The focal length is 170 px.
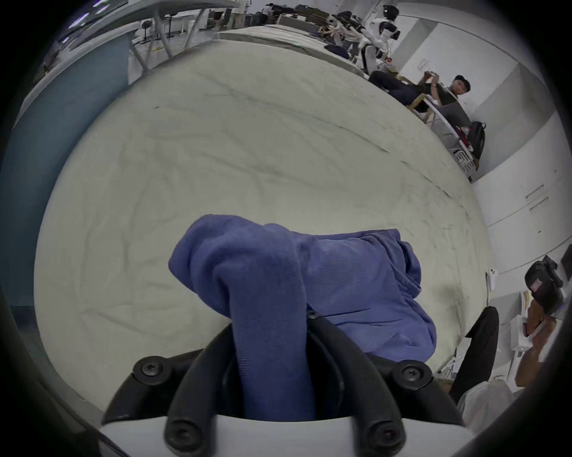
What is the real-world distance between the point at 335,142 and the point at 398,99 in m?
1.574

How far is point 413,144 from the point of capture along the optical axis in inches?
16.30

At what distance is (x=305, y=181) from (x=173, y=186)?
0.495 ft

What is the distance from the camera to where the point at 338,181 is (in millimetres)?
219

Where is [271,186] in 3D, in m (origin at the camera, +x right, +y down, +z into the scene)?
(-0.016, -0.048, 0.183)

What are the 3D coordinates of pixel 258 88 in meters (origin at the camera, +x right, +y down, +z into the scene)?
(-0.055, -0.278, 0.255)

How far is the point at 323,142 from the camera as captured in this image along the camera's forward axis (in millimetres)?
241

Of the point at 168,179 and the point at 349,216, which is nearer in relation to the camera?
the point at 168,179

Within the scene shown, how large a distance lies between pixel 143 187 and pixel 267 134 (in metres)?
0.170

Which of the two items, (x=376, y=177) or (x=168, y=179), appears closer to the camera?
(x=168, y=179)

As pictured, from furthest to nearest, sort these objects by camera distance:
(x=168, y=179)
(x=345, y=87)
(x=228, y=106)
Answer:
(x=345, y=87) > (x=228, y=106) > (x=168, y=179)

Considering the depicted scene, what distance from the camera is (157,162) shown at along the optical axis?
0.491 feet

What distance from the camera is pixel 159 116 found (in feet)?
0.556

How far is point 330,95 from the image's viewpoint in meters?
0.336

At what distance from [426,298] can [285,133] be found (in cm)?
35.1

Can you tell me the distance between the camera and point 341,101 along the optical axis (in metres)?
0.341

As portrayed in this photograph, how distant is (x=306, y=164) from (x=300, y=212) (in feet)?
0.244

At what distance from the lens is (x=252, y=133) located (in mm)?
203

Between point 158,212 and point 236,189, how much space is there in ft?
0.276

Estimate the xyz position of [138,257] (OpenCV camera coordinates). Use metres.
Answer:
(-0.135, 0.026, 0.115)

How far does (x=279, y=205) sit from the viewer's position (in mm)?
178

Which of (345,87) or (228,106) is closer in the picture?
(228,106)

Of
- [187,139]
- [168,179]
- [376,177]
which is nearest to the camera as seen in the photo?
[168,179]
